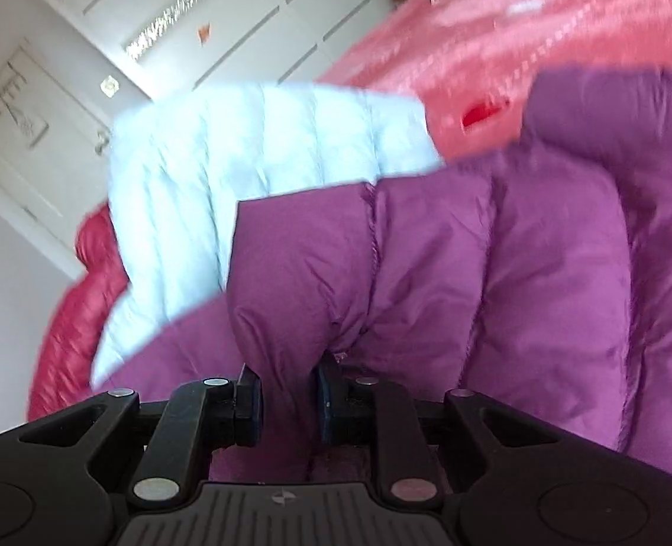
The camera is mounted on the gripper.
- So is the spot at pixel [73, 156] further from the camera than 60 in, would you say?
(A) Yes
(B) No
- (A)
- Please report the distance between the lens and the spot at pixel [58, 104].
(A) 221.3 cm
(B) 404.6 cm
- (A)
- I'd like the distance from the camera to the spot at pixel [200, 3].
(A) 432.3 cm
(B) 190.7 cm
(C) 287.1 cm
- (B)
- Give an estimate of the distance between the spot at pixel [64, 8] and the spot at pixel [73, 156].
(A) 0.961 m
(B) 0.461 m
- (A)
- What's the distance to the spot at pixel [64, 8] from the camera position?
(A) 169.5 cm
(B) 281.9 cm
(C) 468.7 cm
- (A)
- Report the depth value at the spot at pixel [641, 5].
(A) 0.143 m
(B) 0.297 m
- (B)
